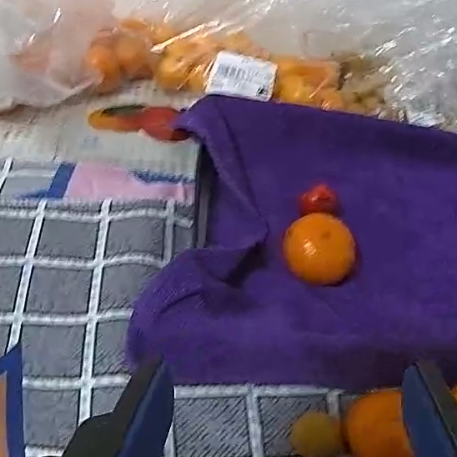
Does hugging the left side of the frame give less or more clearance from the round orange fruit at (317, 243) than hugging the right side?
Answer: More
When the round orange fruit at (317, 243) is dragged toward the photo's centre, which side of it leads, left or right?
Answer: Left
